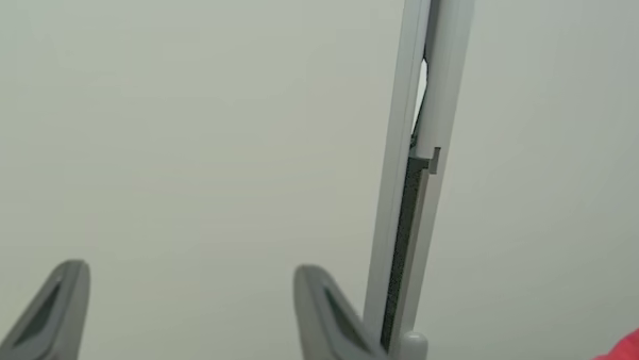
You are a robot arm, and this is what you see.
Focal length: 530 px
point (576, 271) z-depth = 77.2 cm
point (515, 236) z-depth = 74.7 cm
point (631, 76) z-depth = 71.3 cm
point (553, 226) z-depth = 75.1 cm
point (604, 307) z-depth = 79.2 cm
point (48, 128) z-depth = 60.6 cm
